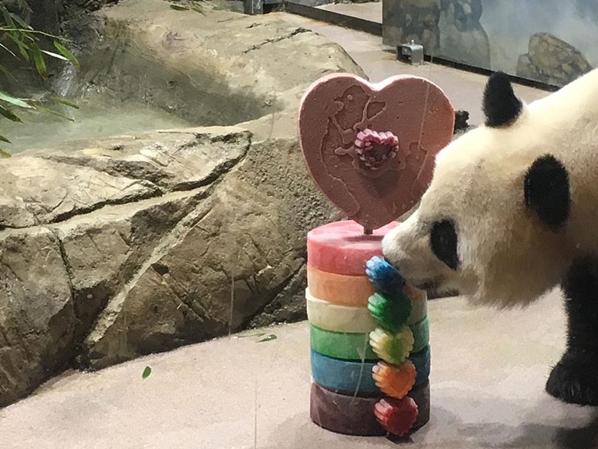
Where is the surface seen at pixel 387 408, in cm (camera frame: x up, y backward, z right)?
(-34, -182, 16)

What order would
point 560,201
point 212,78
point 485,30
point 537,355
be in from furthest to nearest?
point 212,78 > point 485,30 > point 537,355 > point 560,201

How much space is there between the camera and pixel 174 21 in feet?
13.6

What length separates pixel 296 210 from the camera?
254 centimetres

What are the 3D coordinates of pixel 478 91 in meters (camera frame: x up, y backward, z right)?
(0.27, -2.01, 0.37)

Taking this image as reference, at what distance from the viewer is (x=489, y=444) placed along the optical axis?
5.97 ft

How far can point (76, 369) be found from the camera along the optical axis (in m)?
2.31

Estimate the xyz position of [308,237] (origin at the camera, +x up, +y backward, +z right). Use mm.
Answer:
(-25, -1920, 18)

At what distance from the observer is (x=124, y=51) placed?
427 cm

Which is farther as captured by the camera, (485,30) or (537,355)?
(485,30)

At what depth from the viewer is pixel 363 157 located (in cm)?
181

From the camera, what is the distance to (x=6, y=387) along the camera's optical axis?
2124 millimetres

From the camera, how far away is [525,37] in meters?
2.48

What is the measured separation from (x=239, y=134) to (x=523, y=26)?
785 millimetres

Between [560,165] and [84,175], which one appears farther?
[84,175]

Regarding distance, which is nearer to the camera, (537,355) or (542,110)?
(542,110)

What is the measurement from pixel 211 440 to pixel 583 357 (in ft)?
2.52

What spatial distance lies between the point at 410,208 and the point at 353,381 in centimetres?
34

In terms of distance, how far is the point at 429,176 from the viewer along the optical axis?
5.85ft

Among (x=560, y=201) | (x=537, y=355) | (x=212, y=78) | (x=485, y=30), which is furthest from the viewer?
(x=212, y=78)

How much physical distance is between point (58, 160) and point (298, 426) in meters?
0.93

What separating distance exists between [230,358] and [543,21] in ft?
3.83

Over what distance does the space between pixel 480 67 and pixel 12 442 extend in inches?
56.7
